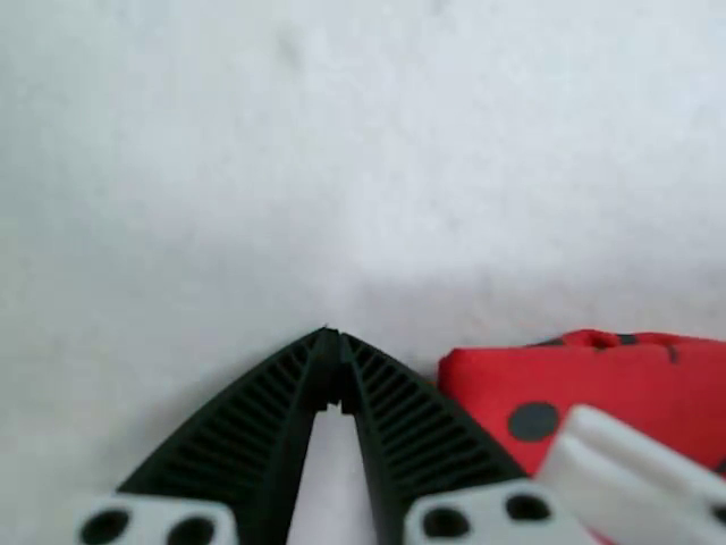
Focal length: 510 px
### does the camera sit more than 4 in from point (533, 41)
Yes

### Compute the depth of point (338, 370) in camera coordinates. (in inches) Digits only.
5.0

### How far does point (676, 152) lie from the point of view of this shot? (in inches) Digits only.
5.9

